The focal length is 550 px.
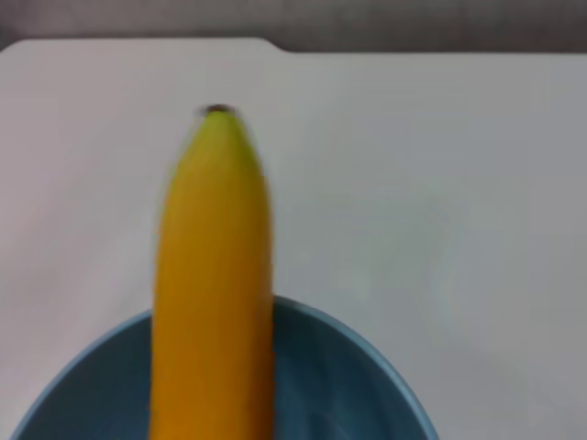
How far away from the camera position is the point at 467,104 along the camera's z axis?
15.45 inches

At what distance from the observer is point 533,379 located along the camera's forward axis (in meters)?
0.272

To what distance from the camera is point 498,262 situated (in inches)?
12.32

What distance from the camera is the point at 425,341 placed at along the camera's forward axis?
29.4cm

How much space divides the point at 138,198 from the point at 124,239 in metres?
0.038

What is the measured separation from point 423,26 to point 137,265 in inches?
12.45

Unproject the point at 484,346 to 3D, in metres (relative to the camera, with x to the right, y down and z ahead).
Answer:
(0.095, 0.064, 0.286)

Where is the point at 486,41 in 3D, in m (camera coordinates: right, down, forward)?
(0.159, -0.154, 0.479)

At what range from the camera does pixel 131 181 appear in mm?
422

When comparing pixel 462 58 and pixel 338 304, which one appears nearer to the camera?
pixel 338 304

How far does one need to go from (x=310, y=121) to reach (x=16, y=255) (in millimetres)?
231

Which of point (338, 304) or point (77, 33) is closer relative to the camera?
point (338, 304)

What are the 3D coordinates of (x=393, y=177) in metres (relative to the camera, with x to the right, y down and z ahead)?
(0.062, -0.029, 0.368)

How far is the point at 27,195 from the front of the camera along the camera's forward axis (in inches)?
16.93

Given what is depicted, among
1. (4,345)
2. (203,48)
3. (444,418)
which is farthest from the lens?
(203,48)

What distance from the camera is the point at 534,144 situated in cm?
35.7

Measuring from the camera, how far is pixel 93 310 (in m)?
0.349

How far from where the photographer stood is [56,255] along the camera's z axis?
0.386 m

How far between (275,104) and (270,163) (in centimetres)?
6.6

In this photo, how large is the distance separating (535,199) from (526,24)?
7.69 inches

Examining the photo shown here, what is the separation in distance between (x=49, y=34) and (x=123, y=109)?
214 mm

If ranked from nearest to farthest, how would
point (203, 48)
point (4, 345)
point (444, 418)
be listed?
1. point (444, 418)
2. point (4, 345)
3. point (203, 48)

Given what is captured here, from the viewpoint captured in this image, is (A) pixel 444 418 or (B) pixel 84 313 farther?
(B) pixel 84 313
